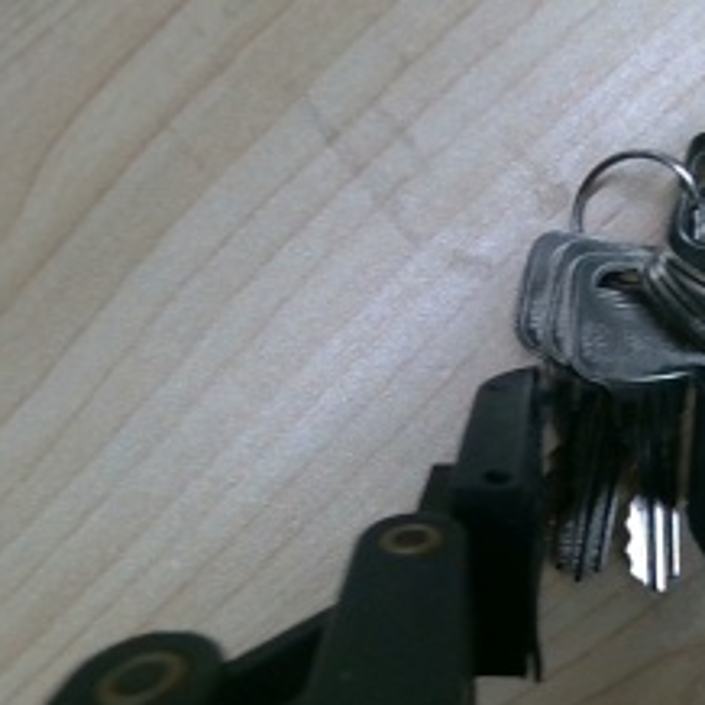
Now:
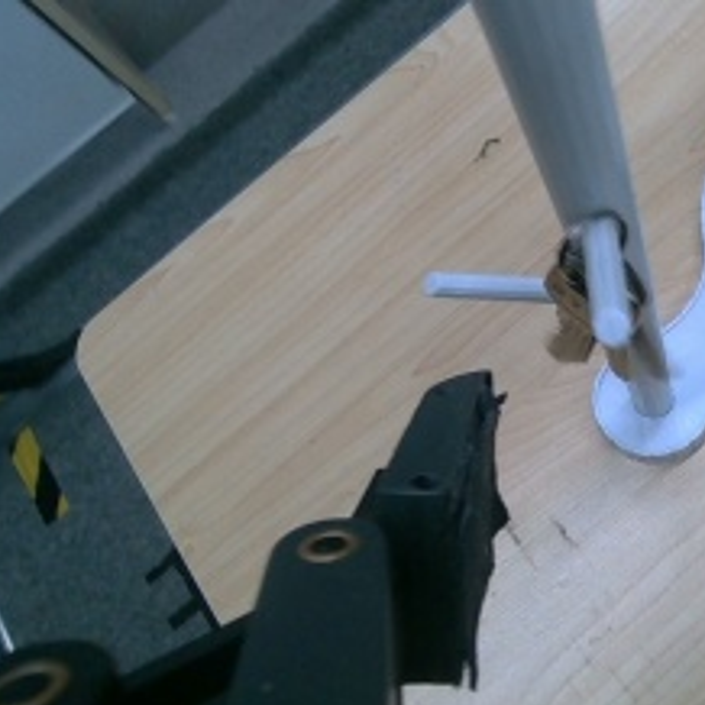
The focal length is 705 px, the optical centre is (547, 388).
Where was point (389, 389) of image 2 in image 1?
out of view
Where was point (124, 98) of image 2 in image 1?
out of view
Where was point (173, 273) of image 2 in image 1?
out of view
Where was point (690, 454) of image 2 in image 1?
out of view
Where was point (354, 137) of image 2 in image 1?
out of view
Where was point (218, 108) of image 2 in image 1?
out of view
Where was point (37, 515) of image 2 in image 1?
out of view
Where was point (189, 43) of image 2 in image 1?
out of view
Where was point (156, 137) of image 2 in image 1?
out of view
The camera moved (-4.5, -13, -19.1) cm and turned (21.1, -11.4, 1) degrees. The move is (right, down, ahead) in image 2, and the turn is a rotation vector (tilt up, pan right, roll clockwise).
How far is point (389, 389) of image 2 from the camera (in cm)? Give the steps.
Same point in image 1: out of view, so can't triangulate
Depth by eye ≈ 38.0 cm
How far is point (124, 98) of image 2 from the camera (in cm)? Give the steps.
Same point in image 1: out of view, so can't triangulate
Depth by eye ≈ 123.9 cm
